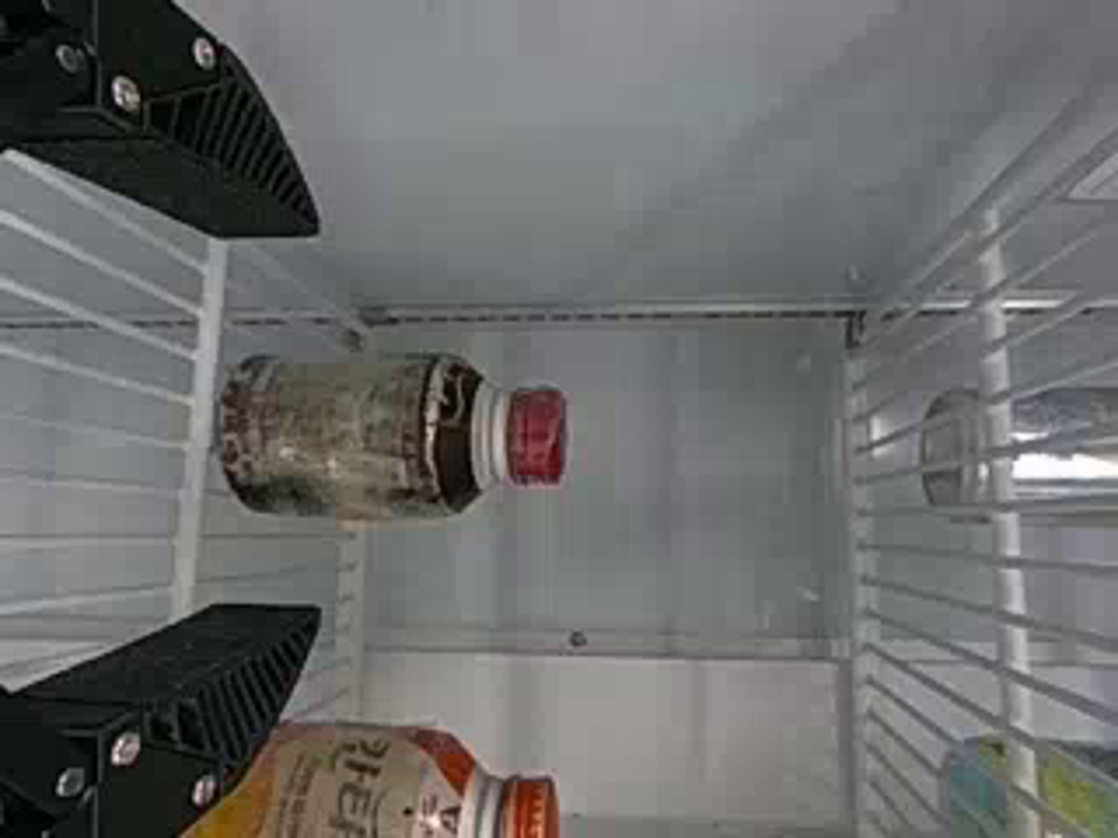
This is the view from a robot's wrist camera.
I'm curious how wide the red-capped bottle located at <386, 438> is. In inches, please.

2.4 in, roughly.

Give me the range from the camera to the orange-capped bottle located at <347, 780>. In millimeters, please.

261 mm or so.

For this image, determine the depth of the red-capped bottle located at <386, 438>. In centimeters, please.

The camera is 27.1 cm from the red-capped bottle located at <386, 438>.

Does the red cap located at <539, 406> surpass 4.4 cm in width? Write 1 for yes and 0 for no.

0

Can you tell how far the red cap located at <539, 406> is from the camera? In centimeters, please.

It's 28.7 cm away.

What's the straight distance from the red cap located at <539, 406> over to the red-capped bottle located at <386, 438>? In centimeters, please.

Roughly 5.7 cm.

